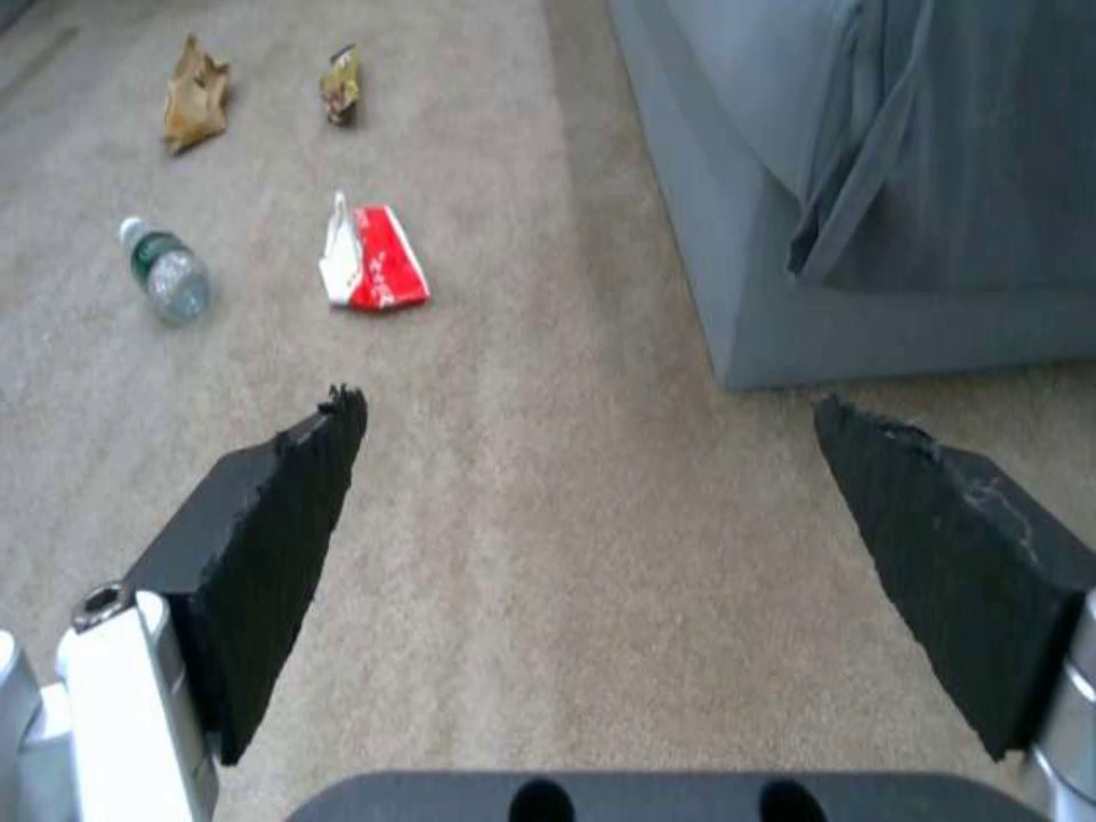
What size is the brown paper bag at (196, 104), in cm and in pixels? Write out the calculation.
Actual size ≈ 14.7 cm
Opposite edges: (194, 143), (199, 47)
Size in pixels = sqrt((199 - 194)^2 + (143 - 47)^2) = 96 px
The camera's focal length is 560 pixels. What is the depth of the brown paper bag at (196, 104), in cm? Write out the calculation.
Depth = focal length * actual size / size in pixels = 560 * 14.7 / 96 = 85.8 cm
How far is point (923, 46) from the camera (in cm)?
28.1
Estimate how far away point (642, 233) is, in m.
0.670
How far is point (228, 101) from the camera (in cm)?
93.4
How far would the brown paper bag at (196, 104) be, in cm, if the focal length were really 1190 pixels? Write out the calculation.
Depth = focal length * actual size / size in pixels = 1190 * 14.7 / 96 = 182.2 cm
